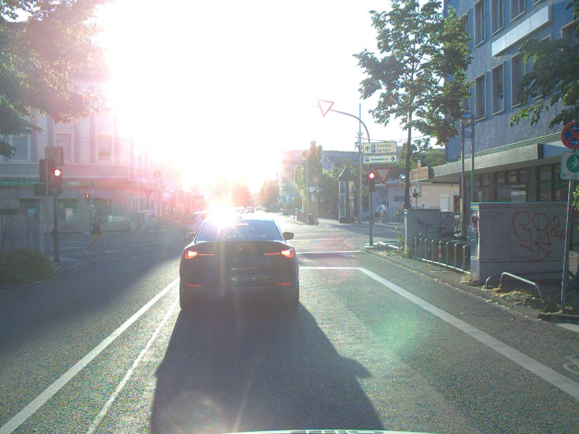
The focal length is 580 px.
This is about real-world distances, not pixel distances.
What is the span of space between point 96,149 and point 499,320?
41240mm

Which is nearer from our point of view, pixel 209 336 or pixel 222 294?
pixel 209 336

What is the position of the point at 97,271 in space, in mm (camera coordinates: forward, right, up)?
(16271, -5292, -1422)

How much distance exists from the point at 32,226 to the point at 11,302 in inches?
236

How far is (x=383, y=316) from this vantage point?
338 inches

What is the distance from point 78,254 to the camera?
933 inches

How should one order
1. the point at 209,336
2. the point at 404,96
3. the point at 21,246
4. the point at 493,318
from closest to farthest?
the point at 209,336 < the point at 493,318 < the point at 21,246 < the point at 404,96

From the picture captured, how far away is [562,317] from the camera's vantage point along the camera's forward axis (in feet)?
27.9

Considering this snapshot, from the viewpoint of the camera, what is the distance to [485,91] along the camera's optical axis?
79.5 feet

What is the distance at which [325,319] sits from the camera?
8.41 meters

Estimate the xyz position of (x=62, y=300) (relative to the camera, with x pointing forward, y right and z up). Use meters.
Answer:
(10.80, -4.13, -1.45)

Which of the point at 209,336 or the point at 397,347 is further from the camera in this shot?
the point at 209,336

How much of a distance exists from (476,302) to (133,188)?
133 ft

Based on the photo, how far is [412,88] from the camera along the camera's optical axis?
18941mm

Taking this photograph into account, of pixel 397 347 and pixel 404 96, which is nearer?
pixel 397 347

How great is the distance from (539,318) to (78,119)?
11.4 metres

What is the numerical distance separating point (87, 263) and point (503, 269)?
43.0 ft

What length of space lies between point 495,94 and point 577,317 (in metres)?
16.6

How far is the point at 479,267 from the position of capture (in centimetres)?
1238

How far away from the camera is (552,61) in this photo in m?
9.45

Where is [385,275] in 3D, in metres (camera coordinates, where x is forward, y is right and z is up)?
(14.01, 2.31, -1.35)

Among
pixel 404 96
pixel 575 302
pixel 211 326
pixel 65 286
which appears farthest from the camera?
pixel 404 96

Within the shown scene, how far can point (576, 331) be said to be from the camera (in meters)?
7.57
